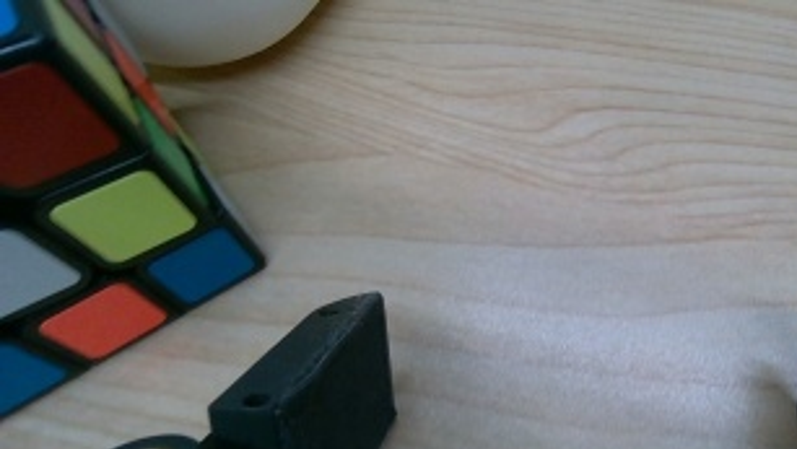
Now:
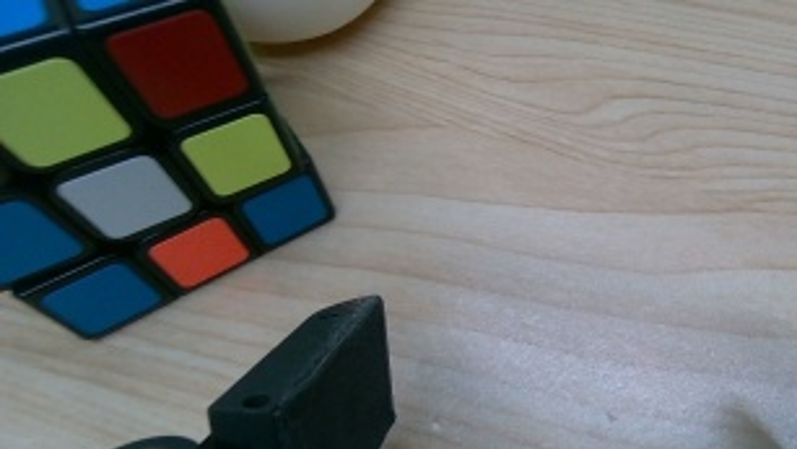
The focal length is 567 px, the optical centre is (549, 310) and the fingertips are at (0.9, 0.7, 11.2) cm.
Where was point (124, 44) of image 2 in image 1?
out of view
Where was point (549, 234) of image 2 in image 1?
[506, 276]
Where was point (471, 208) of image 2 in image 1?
[418, 249]
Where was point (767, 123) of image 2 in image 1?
[750, 132]
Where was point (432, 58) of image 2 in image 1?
[375, 74]
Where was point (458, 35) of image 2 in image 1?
[404, 45]
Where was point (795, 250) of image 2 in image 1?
[782, 282]
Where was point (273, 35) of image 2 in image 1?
[194, 58]
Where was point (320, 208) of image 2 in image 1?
[246, 259]
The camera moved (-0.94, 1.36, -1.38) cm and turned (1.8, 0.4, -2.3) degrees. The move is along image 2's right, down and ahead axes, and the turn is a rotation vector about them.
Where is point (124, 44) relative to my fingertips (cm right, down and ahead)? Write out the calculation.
In image 1: out of view, so can't triangulate
Depth ≈ 7.8 cm
Right of the camera = (x - centre x) · depth / focal length = (124 - 549) · 7.8 / 567 = -5.8 cm
Down from the camera = (y - centre y) · depth / focal length = (44 - 310) · 7.8 / 567 = -3.7 cm
From the fingertips = (right, down, depth) - fingertips = (-5.8, -3.7, 7.8) - (0.9, 0.7, 11.2) = (-6.7, -4.4, -3.4) cm
If I closed now, would that point be between the fingertips? no
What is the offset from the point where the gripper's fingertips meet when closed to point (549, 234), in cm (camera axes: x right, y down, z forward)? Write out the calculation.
In image 1: (506, 276)
Lens distortion: small
With the camera's turn undone = (506, 276) rotated by (-1.8, -0.4, 2.3) degrees = (503, 292)
Shift in y = 292 - 234 = 58 px
Pixels from centre = 292 - 310 = -18 px
Depth = (focal length · move down - pixels from centre · move ahead) / shift = (567 · 1.36 - (-18) · (-1.38)) / 58 = (771.12 - 24.84) / 58 = 746.28 / 58 = 12.9 cm
Right of the camera = (x - centre x) · depth / focal length = (549 - 549) · 12.9 / 567 = 0.0 cm
Down from the camera = (y - centre y) · depth / focal length = (234 - 310) · 12.9 / 567 = -1.7 cm
From the fingertips = (right, down, depth) - fingertips = (0.0, -1.7, 12.9) - (0.9, 0.7, 11.2) = (-0.9, -2.4, 1.7) cm
If I closed now, would that point be between the fingertips? no
